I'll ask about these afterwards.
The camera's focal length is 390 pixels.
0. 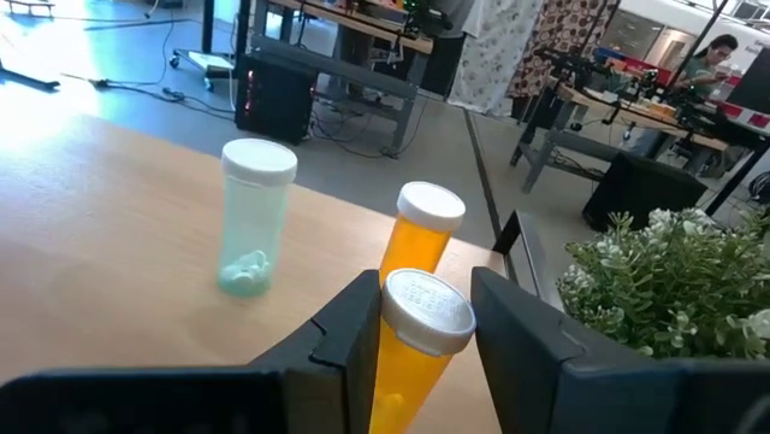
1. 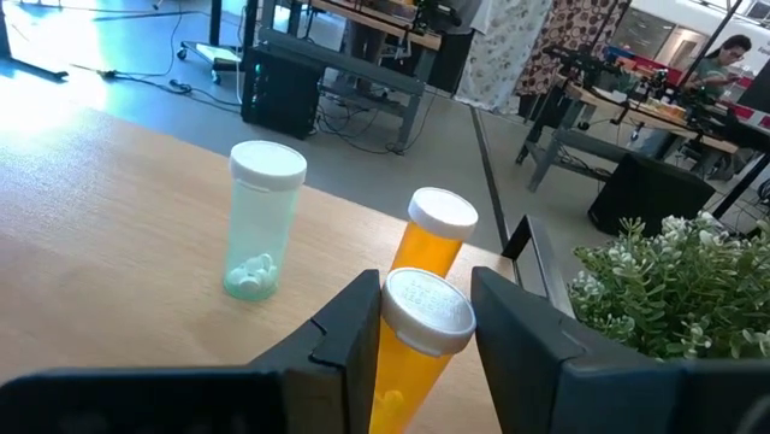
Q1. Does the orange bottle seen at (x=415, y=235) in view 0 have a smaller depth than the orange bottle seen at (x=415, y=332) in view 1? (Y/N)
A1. N

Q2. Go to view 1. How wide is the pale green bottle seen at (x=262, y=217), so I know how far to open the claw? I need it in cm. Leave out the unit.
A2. 2.3

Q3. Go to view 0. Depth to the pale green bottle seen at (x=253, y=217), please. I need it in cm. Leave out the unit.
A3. 14.5

